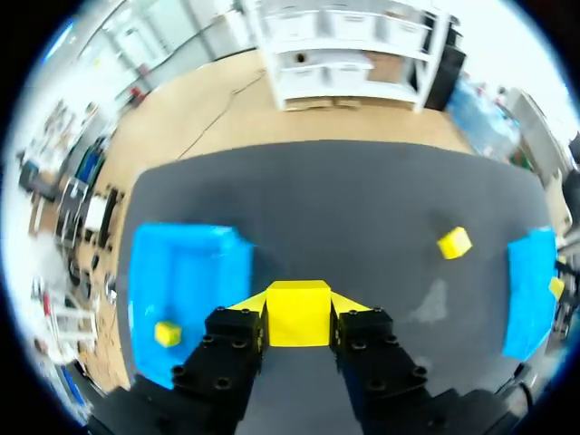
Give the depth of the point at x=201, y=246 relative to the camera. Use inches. 9.4
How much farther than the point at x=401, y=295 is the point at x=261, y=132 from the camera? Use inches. 41.0
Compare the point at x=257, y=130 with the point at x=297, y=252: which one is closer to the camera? point at x=297, y=252
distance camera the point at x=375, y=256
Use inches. 8.8
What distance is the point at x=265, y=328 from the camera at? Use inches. 3.7
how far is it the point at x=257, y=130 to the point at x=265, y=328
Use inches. 55.2
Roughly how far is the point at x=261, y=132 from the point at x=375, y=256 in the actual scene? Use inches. 50.4
